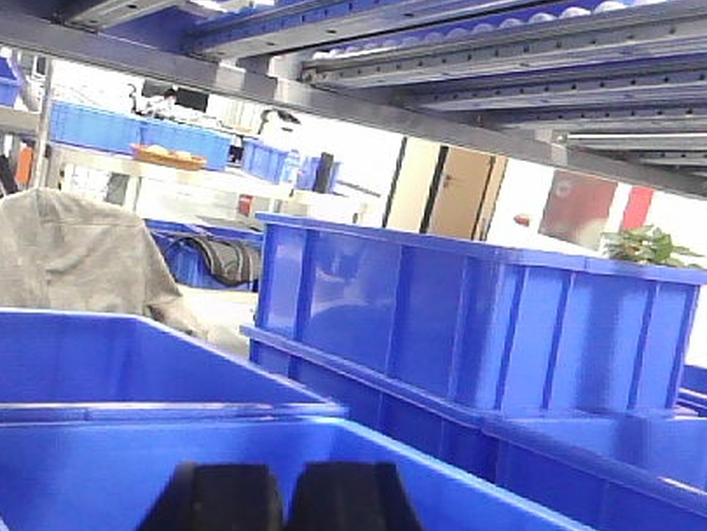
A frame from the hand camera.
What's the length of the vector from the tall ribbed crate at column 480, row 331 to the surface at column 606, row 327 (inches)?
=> Approx. 6.7 inches.
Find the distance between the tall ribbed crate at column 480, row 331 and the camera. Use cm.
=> Approx. 86.8 centimeters.
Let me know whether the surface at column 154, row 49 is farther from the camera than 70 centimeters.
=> Yes.
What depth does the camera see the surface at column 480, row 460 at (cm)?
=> Approx. 83.3 centimeters.
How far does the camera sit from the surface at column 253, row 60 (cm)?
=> Approx. 111.3 centimeters.
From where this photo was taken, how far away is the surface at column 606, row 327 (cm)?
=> Approx. 95.8 centimeters.
